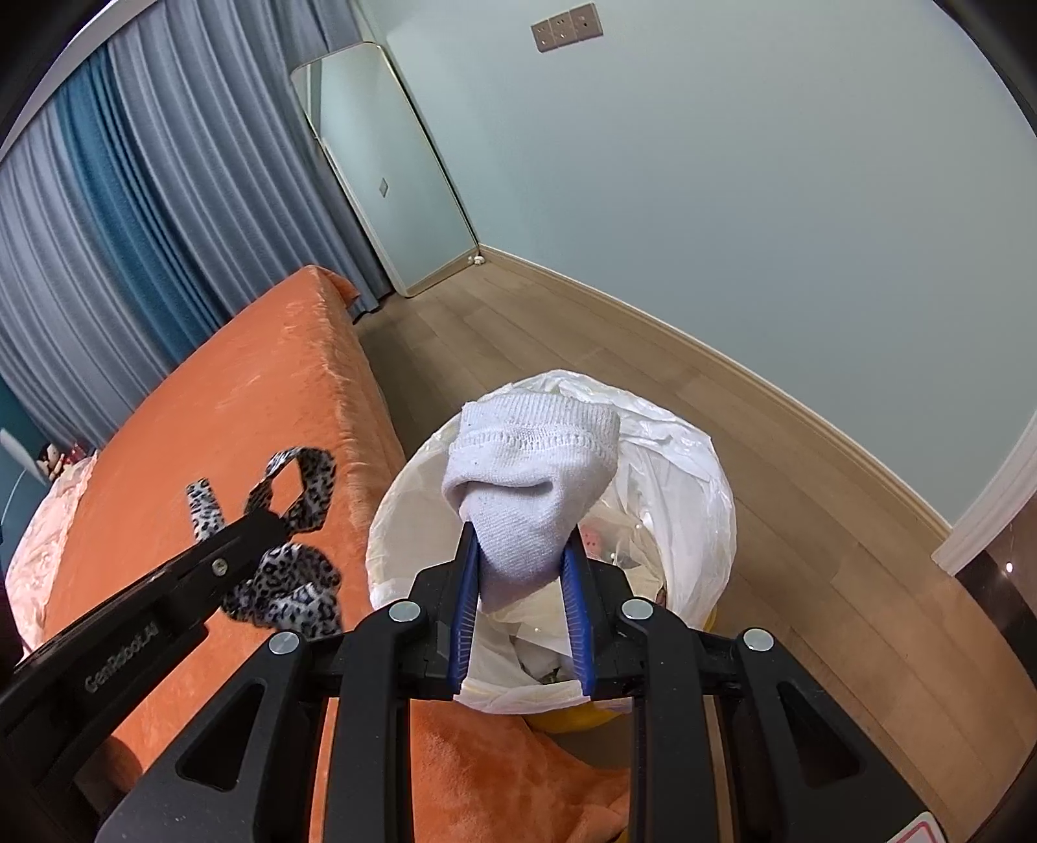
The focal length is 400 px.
Question: Suppose something hits the strip on the side opposite the white sock at pixel [529, 467]. Does the strip move right or left in the image?
Answer: right

Question: If the picture were rotated 90 degrees to the left, would the strip sit below or above the white sock at pixel [529, 467]?
Answer: below

